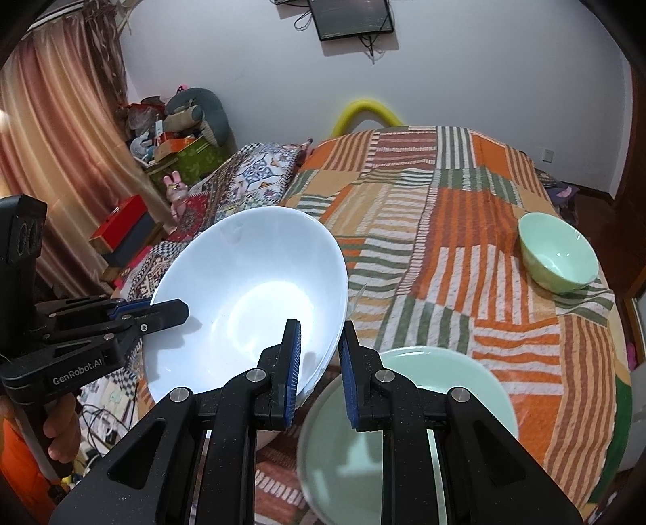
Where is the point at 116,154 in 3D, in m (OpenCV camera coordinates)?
(-1.314, -0.748, 1.117)

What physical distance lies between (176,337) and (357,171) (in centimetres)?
61.8

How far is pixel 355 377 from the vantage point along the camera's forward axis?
0.081 metres

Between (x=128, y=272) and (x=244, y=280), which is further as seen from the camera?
(x=128, y=272)

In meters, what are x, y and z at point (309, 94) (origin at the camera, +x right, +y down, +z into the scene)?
(-0.039, -1.039, 1.236)

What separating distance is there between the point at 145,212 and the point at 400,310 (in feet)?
3.623

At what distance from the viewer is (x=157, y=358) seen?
0.454 feet

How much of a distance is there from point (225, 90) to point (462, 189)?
1.609 meters

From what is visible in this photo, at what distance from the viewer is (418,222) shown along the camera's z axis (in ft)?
1.258

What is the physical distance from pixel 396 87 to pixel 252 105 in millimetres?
906

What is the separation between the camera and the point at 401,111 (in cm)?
118.4

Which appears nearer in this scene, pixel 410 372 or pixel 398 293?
pixel 410 372

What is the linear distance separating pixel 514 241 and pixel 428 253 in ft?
0.475

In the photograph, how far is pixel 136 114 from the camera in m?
1.214

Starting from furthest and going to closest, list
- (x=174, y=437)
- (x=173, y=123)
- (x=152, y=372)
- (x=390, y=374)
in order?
(x=173, y=123) → (x=152, y=372) → (x=390, y=374) → (x=174, y=437)

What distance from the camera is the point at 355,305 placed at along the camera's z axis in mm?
311

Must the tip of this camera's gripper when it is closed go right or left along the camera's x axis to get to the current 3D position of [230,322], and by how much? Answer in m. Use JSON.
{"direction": "left", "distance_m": 0.066}

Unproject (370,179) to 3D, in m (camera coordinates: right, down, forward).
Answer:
(0.128, -0.209, 0.555)

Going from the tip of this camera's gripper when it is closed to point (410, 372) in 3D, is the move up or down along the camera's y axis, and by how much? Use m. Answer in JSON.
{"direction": "down", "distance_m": 0.060}

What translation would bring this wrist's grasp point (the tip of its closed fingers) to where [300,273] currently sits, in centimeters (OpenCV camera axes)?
(-1.1, -3.3, 3.6)

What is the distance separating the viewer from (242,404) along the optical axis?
0.210 ft

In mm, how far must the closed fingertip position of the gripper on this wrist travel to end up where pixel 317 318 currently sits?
25

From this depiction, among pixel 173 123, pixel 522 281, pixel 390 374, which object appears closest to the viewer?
pixel 390 374

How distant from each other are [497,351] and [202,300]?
29.0 centimetres

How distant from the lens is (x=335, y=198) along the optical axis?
0.533 meters

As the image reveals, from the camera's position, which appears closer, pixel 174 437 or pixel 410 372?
pixel 174 437

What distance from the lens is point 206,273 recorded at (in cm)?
18.0
